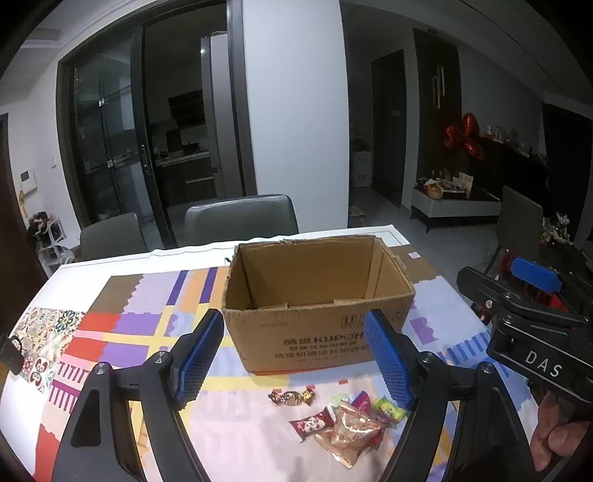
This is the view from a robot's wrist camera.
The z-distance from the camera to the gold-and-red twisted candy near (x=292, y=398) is 27 centimeters.
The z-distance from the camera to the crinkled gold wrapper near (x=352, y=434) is 19 centimeters.
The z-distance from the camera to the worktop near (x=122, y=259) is 65 centimeters.
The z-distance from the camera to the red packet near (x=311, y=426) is 23 centimeters.
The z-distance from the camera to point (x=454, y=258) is 170 centimeters.
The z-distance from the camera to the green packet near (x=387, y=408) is 24 centimeters.
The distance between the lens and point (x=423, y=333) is 35 centimeters.
